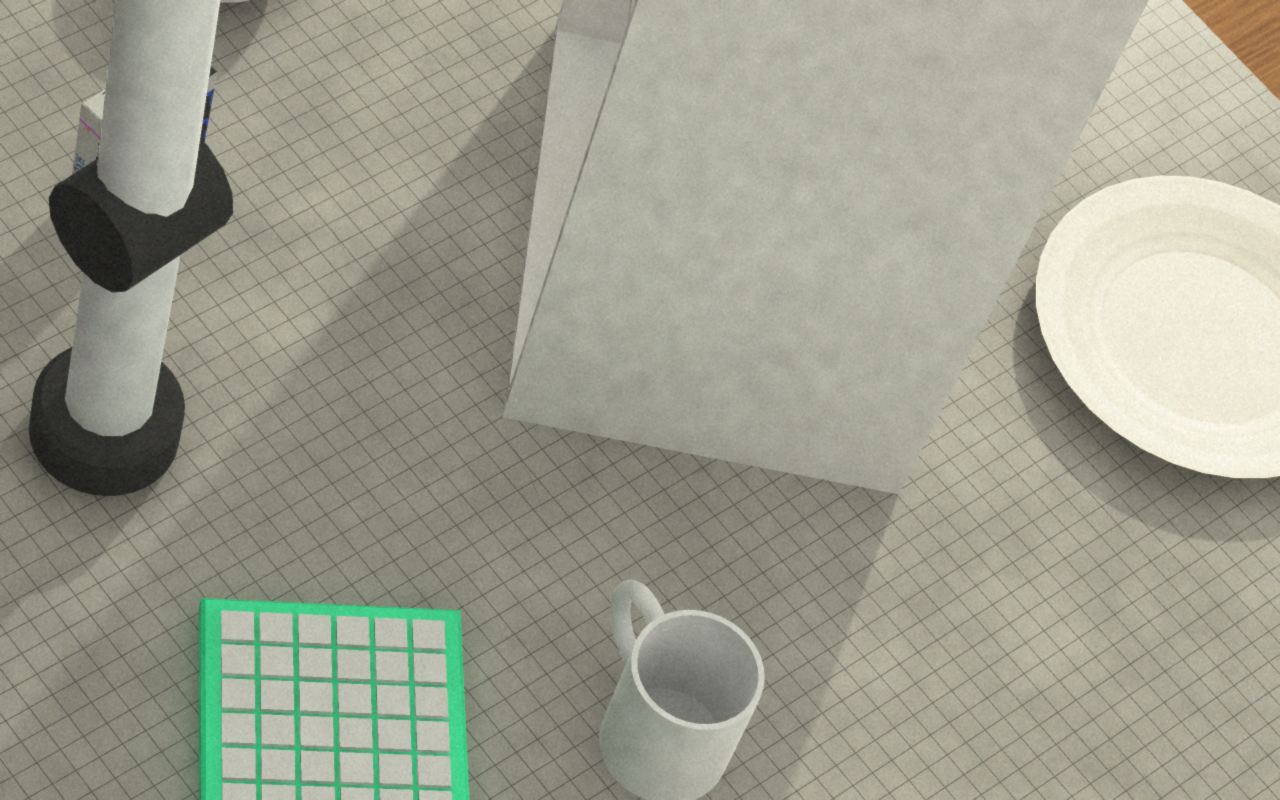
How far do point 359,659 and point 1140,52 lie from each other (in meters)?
0.652

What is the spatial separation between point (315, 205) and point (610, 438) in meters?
0.207

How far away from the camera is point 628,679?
175.1cm

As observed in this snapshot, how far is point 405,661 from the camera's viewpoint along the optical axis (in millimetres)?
1792

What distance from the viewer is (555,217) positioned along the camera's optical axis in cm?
197.4

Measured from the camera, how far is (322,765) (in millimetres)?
1751

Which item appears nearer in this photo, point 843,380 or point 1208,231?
point 843,380

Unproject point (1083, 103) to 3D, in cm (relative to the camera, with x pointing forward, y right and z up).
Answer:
(165.6, 20.2, 13.5)

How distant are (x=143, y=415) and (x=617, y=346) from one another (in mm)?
241

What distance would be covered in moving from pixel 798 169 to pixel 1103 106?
1.473 ft

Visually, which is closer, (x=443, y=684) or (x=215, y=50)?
(x=443, y=684)

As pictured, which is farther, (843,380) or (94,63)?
(94,63)

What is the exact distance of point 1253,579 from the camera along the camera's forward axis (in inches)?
76.74

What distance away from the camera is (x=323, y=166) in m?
1.971

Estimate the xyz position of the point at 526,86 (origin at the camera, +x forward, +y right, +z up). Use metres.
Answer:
(2.031, -0.064, 0.175)

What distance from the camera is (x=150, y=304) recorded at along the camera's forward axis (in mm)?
1718

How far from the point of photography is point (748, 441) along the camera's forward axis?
190.3 cm
